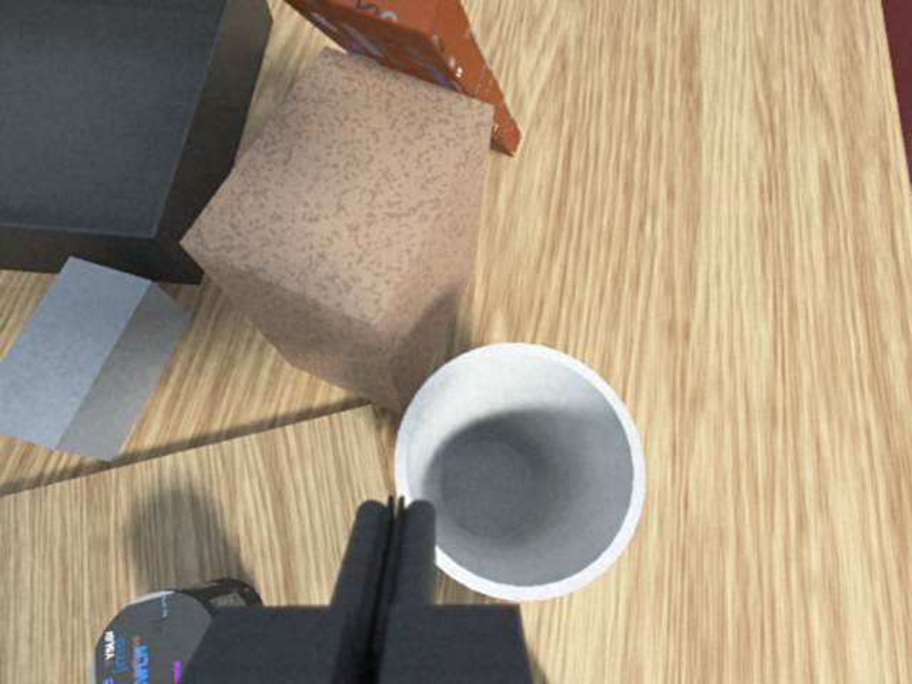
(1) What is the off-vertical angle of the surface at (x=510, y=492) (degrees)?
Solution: 90 degrees
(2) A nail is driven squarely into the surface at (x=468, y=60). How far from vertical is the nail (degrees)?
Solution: 90 degrees
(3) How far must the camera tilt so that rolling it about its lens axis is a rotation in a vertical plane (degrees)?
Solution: 70 degrees
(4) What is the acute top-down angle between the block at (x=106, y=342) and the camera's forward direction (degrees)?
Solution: 12 degrees
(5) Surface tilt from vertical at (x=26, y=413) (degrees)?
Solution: 90 degrees
